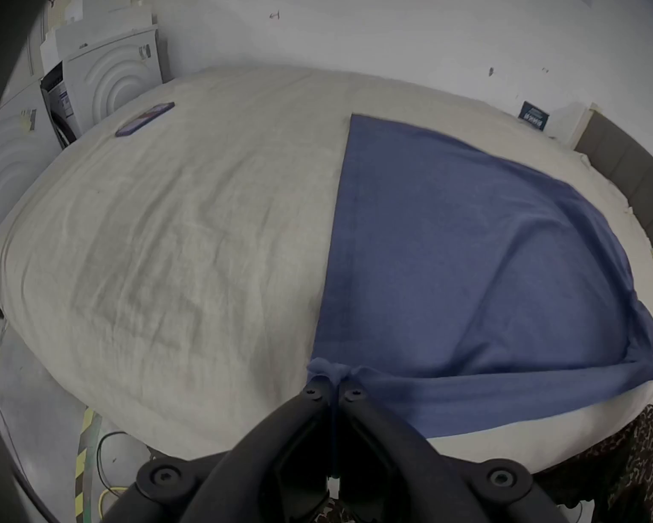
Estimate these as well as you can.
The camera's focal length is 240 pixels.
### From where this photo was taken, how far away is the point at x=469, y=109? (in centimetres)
60.4 centimeters

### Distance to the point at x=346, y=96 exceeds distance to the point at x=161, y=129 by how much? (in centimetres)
11.0 centimeters

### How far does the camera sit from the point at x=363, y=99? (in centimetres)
47.2 centimeters

